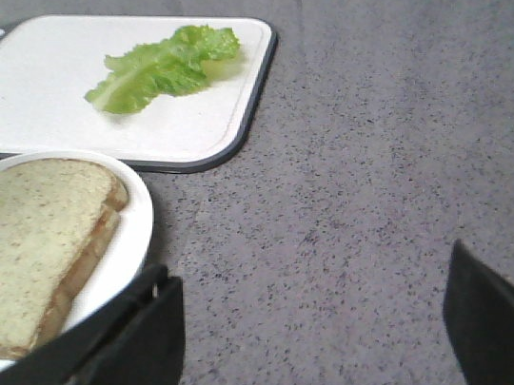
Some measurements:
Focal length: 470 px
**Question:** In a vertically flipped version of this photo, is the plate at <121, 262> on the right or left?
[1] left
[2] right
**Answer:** [1]

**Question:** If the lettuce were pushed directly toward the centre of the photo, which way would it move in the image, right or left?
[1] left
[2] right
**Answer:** [2]

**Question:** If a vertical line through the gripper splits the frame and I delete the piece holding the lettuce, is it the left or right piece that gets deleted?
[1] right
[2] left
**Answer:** [2]

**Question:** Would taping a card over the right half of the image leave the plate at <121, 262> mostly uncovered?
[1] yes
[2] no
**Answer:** [1]

